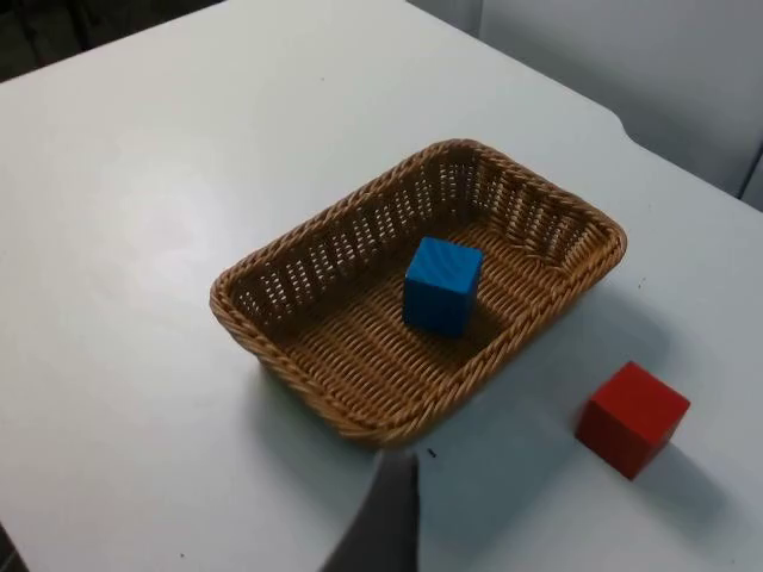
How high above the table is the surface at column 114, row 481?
0.0 inches
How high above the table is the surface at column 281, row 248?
2.5 inches
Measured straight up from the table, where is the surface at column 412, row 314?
1.0 inches
